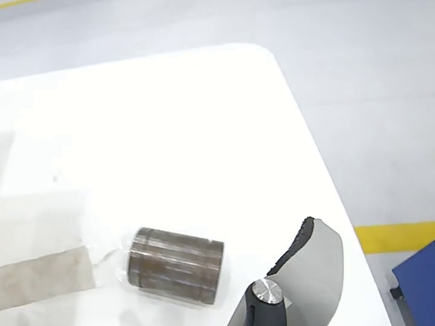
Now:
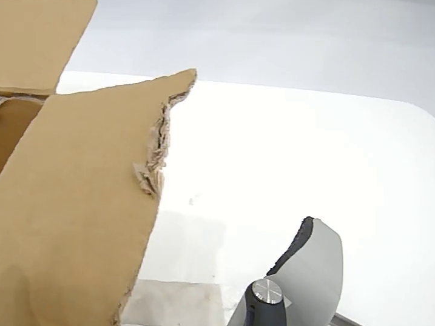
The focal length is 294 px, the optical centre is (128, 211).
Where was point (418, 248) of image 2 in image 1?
[262, 159]
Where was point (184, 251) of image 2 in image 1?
[50, 226]
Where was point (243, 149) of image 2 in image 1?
[99, 120]
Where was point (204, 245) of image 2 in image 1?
[70, 215]
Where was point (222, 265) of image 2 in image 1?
[87, 228]
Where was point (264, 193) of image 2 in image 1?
[121, 153]
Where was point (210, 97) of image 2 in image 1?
[67, 84]
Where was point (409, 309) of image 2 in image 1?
[260, 213]
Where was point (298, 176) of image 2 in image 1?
[150, 130]
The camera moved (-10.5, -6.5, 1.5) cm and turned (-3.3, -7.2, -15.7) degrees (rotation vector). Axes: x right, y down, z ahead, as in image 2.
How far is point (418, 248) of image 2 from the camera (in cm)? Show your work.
Match in image 1: (262, 159)
Lens distortion: too large to triangulate
Depth by eye: about 27.8 cm
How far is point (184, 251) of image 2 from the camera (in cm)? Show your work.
Match in image 1: (50, 226)
Lens distortion: small
Corrected for the turn = (50, 226) rotated by (3.3, 7.2, 15.7) degrees = (89, 193)
Disparity in x = 89 - 184 = -95 px
Pixels from centre = 89 - 128 = -39 px
Depth = (focal length * move right - pixels from centre * move ahead) / disparity = (294 * (-10.5) - (-39) * 1.5) / (-95) = (-3087 - (-58.5)) / (-95) = -3028.5 / (-95) = 31.9 cm
